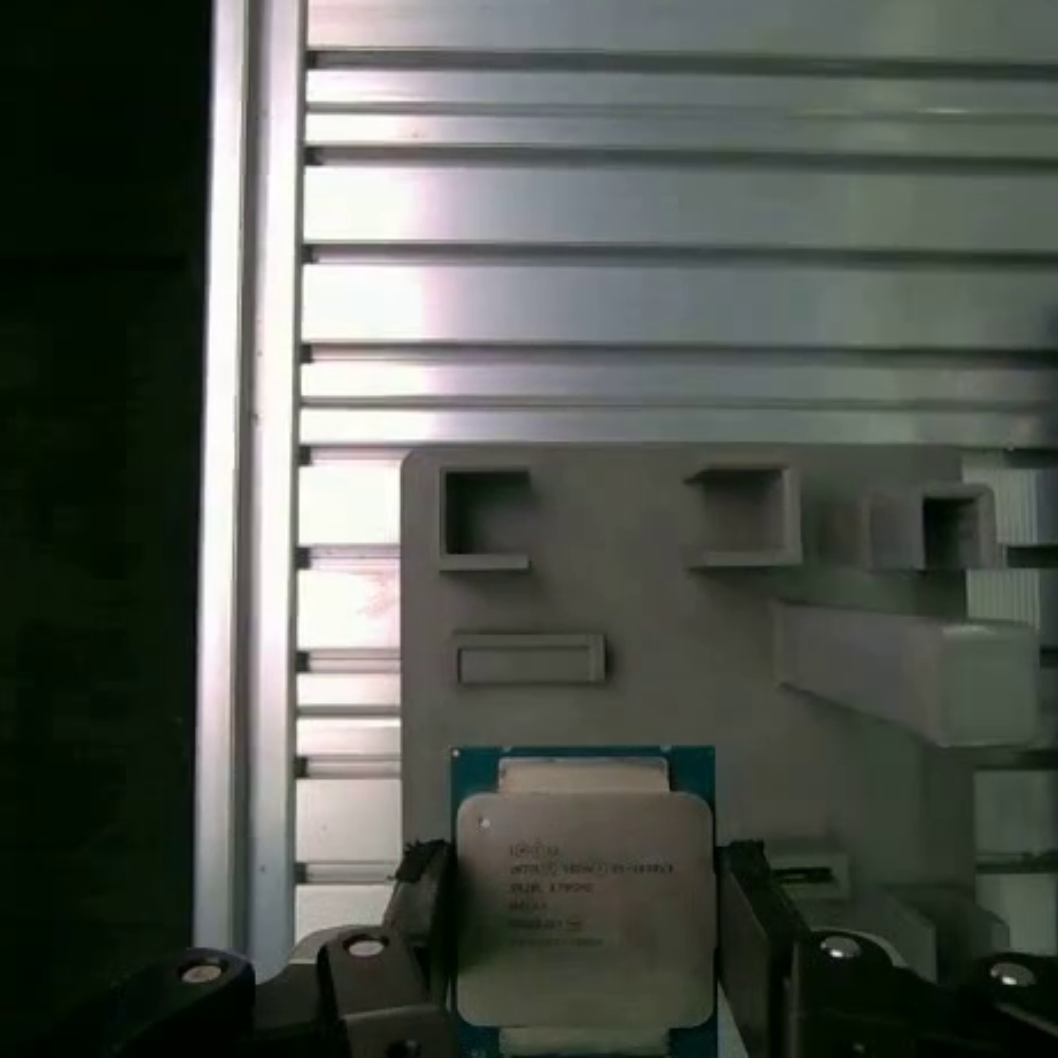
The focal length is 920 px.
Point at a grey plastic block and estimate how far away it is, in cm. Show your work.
Location: (948, 679)
Edge pixels: (900, 724), (909, 616)
Apparent span = √((909 − 900)² + (724 − 616)²) = 108 px
Actual span ≈ 2.6 cm
Distance from the camera = focal length × actual span / apparent span = 920 × 2.6 / 108 = 22.1 cm
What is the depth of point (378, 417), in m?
0.35
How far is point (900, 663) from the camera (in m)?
0.23
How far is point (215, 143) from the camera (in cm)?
35.7
